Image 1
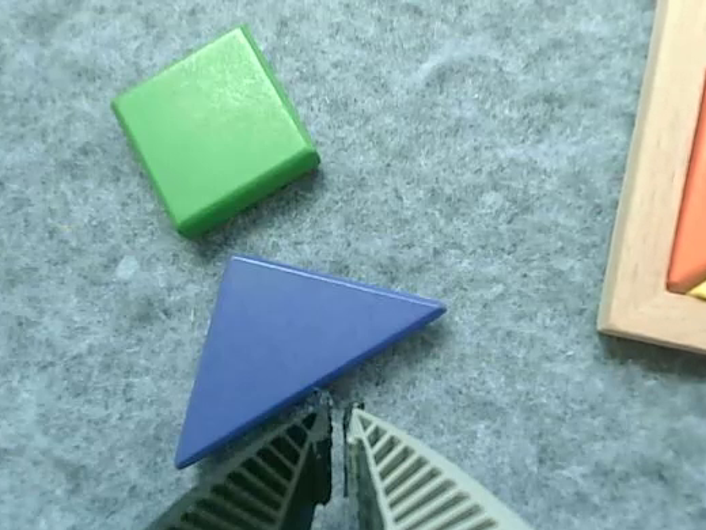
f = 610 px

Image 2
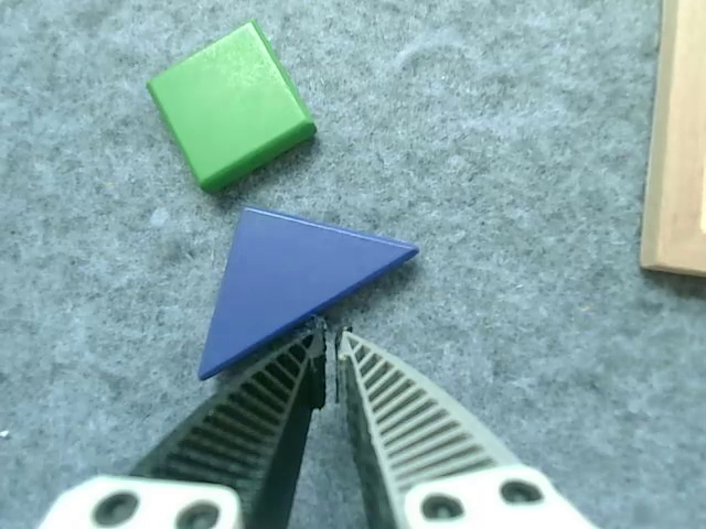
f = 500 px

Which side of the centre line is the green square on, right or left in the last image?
Left.
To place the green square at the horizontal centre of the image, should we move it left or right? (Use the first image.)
Right.
